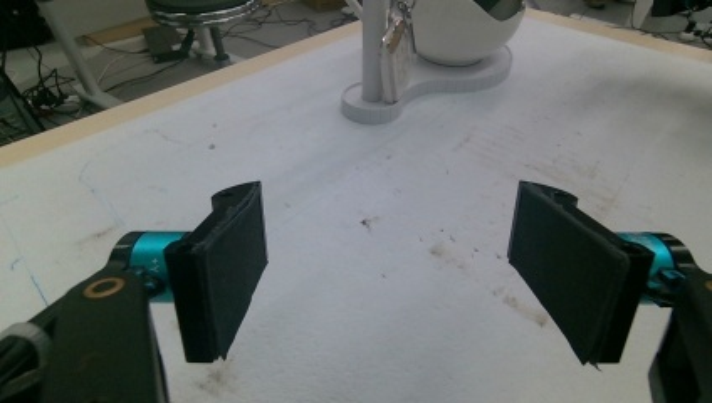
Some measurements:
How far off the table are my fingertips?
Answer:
~0.099 m
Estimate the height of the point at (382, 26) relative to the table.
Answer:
~0.078 m
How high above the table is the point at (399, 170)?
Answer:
~0.000 m
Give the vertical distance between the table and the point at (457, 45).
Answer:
~0.043 m
